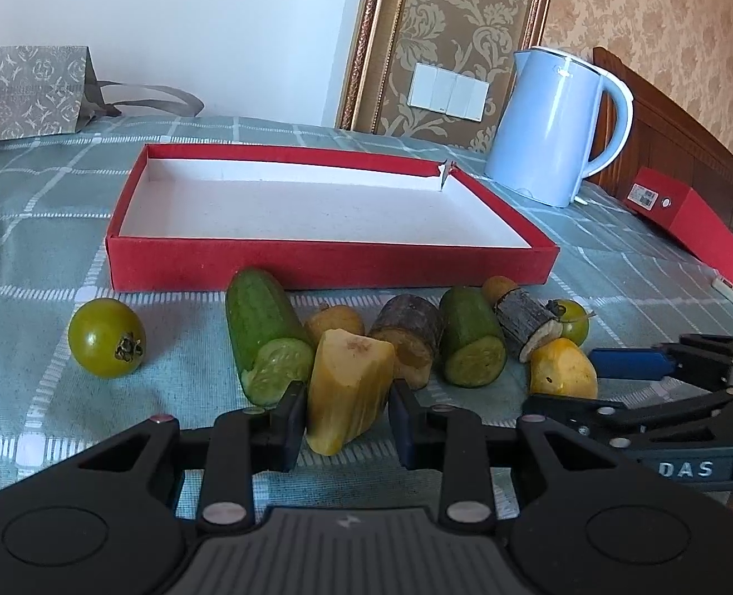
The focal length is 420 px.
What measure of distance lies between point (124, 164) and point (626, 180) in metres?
1.100

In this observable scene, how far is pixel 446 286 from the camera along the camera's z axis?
28.2 cm

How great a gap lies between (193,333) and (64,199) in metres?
0.208

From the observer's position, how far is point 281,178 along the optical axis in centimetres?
37.7

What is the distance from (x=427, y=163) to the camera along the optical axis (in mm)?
434

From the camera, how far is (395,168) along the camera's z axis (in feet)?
1.382

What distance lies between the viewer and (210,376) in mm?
172

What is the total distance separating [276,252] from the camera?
217mm

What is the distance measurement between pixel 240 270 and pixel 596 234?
1.621ft

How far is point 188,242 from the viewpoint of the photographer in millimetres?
196

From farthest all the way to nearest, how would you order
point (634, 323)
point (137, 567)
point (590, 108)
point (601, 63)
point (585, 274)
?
point (601, 63) → point (590, 108) → point (585, 274) → point (634, 323) → point (137, 567)

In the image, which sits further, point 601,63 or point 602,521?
point 601,63

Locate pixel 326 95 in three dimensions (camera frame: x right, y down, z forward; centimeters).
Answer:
(-7.8, -40.5, 76.7)

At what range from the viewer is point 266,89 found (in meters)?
0.725

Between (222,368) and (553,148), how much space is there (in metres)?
0.558

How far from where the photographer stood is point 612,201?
773mm

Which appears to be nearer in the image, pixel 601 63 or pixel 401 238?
pixel 401 238

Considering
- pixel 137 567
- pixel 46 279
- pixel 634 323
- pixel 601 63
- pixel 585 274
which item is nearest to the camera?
pixel 137 567

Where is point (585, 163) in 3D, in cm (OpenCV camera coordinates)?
(34.4, -20.7, 56.5)

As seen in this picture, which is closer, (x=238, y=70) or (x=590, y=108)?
(x=590, y=108)

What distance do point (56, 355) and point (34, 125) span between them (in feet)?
1.361

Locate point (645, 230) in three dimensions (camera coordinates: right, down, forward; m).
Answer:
(0.527, -0.123, 0.651)

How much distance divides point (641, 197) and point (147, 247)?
2.812 ft
